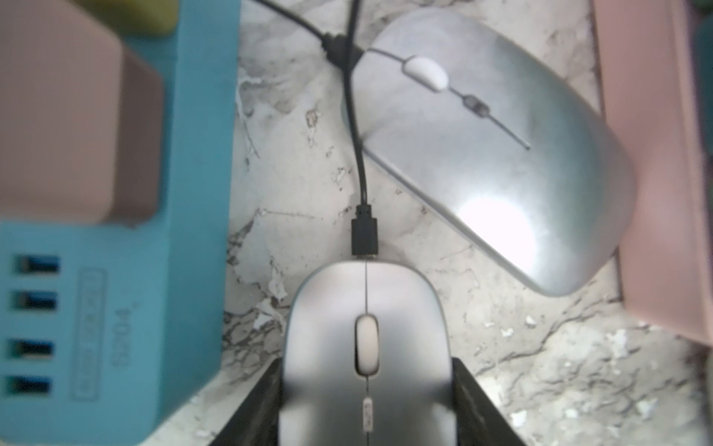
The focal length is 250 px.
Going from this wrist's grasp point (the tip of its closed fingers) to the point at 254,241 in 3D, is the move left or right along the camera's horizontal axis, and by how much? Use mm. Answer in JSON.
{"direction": "left", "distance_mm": 42}

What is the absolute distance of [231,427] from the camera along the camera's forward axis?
62 mm

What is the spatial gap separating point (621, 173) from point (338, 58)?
111 millimetres

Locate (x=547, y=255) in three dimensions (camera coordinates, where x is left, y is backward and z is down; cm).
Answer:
(-6.5, -8.6, 0.9)

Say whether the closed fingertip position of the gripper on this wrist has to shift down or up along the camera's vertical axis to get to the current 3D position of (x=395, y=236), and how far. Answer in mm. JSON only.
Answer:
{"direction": "up", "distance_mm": 47}

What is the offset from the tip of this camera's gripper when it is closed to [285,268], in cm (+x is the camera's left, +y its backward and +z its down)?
(3.0, -0.4, -3.5)

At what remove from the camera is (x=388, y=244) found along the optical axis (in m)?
0.100

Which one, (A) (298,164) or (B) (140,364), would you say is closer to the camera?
(B) (140,364)

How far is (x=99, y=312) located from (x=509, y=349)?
0.452 ft

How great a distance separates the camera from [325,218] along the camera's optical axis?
0.100 m

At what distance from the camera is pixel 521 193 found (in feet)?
0.286

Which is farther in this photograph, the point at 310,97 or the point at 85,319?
the point at 310,97

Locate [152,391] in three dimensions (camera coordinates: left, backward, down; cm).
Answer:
(5.7, -6.9, 4.2)

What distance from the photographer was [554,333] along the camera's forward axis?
10.0 cm

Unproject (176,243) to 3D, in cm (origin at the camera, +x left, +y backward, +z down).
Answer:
(5.4, -7.3, 0.5)

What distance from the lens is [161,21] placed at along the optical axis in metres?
0.068

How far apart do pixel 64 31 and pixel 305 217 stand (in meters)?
0.070

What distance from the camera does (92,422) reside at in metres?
0.069

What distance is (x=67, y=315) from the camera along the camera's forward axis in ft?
0.229

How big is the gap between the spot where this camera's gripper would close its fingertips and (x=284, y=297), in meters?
0.039

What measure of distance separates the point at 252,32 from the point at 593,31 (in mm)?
140

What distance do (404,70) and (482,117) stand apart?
0.033 m

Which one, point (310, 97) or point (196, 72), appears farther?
point (310, 97)

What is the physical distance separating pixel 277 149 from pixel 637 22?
13.7 cm

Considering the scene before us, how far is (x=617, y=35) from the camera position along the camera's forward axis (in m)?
0.094
